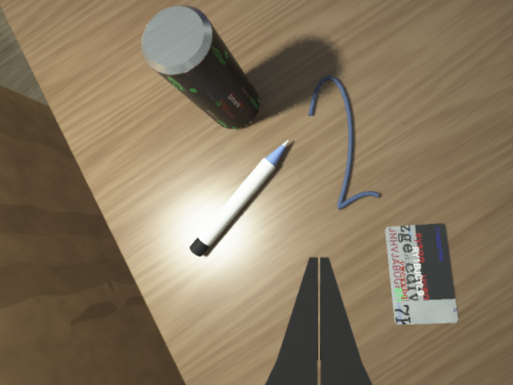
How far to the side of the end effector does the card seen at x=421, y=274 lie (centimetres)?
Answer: Right: 9.3 cm
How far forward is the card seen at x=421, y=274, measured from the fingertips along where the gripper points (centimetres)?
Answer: 18.6 cm
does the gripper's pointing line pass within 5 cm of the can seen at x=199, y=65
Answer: No
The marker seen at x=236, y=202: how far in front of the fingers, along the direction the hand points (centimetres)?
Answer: 21.5 cm
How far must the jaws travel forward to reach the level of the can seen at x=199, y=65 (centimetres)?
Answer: 14.5 cm
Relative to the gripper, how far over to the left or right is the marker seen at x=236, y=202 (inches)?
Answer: Left: 3.1 in
